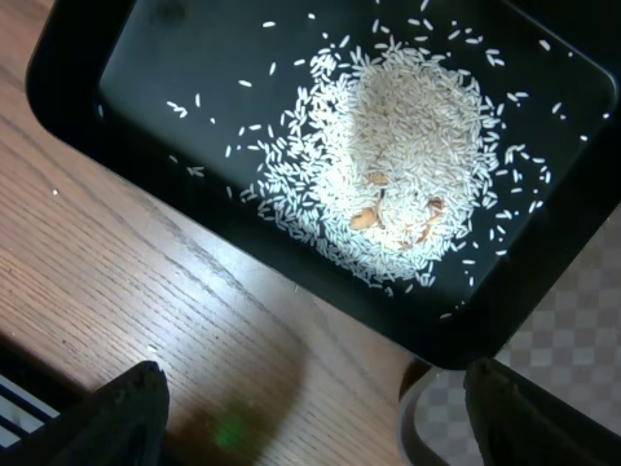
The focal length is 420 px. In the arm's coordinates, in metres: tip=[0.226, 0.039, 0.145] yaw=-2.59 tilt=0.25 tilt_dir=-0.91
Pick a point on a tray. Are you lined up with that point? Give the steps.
Tray: at (130, 56)
Spot straight below the gripper: (318, 237)
Error right in the image ≈ -0.105 m
Error up in the image ≈ 0.101 m
Image right, in the arm's axes = (cos(yaw), sin(yaw)) = (cos(-2.59), sin(-2.59)) = (-0.852, -0.524)
Image up, in the arm's axes = (-sin(yaw), cos(yaw)) = (0.524, -0.852)
Move = error right · image right + error up · image up = -0.105 · (-0.852, -0.524) + 0.101 · (0.524, -0.852) = (0.142, -0.031) m
New position = tip + move = (0.226, 0.039) + (0.142, -0.031) = (0.368, 0.008) m
Distance to move = √(0.142² + (-0.031)²) = 0.145 m
Lined up (within 0.02 m)? 0.145 ≥ 0.02, so no
